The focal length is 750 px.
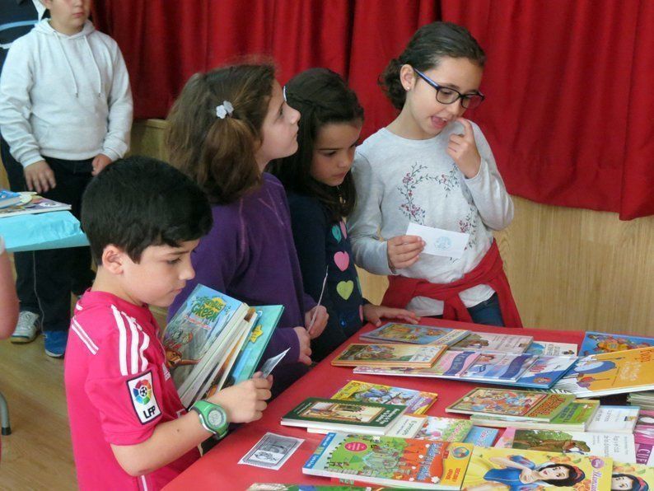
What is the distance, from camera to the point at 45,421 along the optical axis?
2971mm

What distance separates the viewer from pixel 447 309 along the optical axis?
206 centimetres

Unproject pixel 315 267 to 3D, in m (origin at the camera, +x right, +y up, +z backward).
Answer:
(-0.03, -0.05, -1.83)

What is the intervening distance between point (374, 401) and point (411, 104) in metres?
0.92

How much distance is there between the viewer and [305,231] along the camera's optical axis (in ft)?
5.98

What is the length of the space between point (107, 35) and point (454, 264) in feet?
8.96

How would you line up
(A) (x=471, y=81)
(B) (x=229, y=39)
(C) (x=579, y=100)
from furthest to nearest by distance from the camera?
(B) (x=229, y=39) → (C) (x=579, y=100) → (A) (x=471, y=81)

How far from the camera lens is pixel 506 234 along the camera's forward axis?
2949mm

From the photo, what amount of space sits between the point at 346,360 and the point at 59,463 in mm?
1521

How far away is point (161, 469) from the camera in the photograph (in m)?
1.34

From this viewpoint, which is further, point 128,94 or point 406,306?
point 128,94

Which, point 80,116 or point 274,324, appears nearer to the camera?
point 274,324

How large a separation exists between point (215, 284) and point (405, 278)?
728 millimetres

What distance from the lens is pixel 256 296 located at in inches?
63.6

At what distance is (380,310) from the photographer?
78.6 inches

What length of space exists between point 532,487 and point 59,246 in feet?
5.82

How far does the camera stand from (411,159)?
2.06m

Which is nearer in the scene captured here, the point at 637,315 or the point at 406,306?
the point at 406,306

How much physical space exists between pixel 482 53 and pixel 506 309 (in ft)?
2.33

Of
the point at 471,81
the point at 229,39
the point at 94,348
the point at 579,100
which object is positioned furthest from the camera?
the point at 229,39

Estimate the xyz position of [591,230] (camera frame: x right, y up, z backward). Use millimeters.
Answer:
(959, 55, -2719)

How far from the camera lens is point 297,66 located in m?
3.26

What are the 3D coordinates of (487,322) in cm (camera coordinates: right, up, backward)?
(45, -22, -210)
